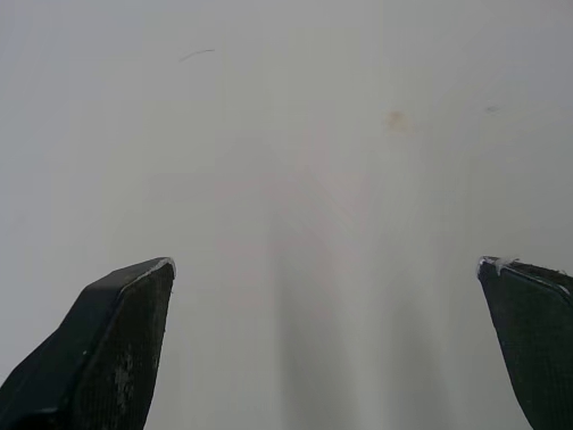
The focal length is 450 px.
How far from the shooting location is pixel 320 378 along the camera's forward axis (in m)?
0.154

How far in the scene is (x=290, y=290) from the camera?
0.165 m

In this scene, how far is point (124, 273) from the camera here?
8.6cm

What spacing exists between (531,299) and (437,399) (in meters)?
0.075

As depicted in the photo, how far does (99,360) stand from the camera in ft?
0.203

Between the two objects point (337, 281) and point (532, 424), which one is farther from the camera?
point (337, 281)

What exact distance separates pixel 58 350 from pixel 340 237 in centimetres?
11.8

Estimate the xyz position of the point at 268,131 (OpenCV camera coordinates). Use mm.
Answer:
(-7, -35, 191)

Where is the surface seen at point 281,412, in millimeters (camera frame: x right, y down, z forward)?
(-2, 68, 153)

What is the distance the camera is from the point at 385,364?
0.488 feet

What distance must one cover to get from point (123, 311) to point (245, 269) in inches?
4.06

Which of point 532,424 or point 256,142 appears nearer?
point 532,424

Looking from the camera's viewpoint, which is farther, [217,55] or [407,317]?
[217,55]

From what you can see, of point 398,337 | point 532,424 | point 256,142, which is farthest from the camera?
point 256,142

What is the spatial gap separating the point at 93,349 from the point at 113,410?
0.011 metres

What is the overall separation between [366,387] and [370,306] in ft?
0.089

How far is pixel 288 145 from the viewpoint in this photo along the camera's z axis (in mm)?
185

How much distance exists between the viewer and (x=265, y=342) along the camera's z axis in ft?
0.530

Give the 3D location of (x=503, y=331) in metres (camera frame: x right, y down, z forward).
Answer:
(0.044, 0.024, 0.090)

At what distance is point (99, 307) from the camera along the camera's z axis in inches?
2.71

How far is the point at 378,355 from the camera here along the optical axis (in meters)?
0.150

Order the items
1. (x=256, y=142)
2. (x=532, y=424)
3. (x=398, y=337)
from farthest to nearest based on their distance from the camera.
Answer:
(x=256, y=142) > (x=398, y=337) > (x=532, y=424)

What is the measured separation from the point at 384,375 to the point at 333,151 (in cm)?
8.6
